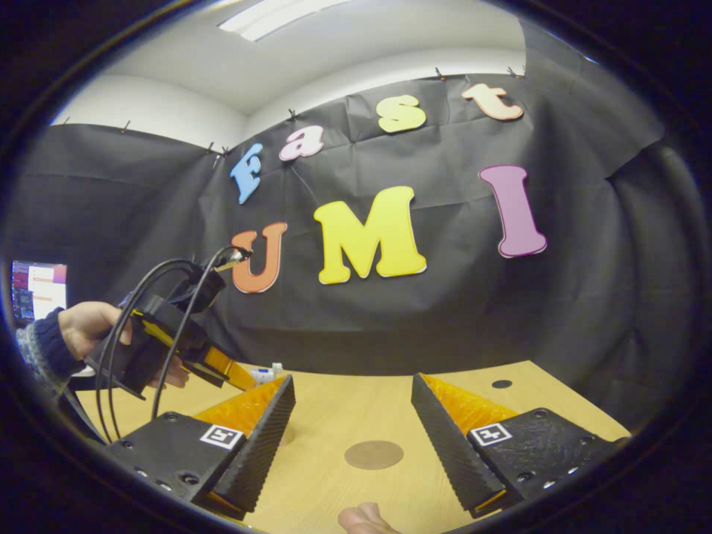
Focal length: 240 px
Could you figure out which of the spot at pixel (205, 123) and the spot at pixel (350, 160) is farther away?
the spot at pixel (205, 123)
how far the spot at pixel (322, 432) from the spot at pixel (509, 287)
approximately 50.2cm
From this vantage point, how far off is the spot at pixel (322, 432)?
approximately 35.8cm
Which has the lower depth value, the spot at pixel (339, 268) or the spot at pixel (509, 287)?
the spot at pixel (509, 287)
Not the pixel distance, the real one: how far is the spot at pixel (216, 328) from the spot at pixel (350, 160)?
approximately 73.4cm
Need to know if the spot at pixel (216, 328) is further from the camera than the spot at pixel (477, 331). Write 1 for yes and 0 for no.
1
